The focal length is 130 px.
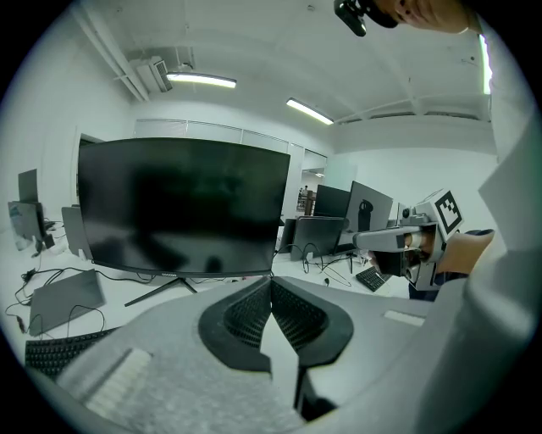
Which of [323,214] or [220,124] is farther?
[220,124]

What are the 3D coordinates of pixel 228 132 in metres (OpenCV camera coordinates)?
(-0.939, -1.863, 2.507)

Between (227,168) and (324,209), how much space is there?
3.200ft

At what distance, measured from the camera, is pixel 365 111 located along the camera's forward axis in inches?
87.84

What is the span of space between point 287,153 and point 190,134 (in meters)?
2.376

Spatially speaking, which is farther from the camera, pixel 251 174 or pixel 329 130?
pixel 329 130

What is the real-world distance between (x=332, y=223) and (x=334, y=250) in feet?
0.587

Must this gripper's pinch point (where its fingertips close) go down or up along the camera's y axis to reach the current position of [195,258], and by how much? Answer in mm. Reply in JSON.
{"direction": "down", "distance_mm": 64}

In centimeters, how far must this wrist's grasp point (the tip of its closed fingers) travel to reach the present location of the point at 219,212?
23.2

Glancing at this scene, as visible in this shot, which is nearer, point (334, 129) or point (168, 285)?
point (168, 285)

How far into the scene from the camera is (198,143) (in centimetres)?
23.8

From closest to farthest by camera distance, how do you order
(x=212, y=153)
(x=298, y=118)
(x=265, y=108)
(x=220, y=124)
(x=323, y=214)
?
(x=212, y=153) < (x=323, y=214) < (x=220, y=124) < (x=265, y=108) < (x=298, y=118)

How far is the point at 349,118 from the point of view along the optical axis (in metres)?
2.806

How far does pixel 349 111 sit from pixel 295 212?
10.833 feet

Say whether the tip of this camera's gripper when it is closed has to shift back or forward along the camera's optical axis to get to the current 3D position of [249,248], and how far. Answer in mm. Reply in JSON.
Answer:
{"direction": "forward", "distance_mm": 238}

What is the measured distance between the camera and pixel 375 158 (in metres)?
2.544

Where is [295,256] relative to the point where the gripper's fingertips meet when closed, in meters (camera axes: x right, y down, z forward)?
(0.128, 0.170, 0.559)

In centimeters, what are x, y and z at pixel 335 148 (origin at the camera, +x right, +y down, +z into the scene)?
(213.9, -217.1, 361.7)

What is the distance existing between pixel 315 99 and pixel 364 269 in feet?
12.641

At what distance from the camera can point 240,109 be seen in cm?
244.9

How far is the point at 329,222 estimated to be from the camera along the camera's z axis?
0.686 meters

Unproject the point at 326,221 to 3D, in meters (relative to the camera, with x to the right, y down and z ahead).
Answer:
(0.315, 0.035, 0.678)

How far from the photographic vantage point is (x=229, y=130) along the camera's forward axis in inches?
98.69

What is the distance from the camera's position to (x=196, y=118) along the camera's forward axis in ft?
7.010

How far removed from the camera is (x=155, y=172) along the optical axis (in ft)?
0.725

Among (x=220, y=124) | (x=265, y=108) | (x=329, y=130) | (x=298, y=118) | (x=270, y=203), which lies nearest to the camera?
(x=270, y=203)

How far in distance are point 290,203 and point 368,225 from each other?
2.975 m
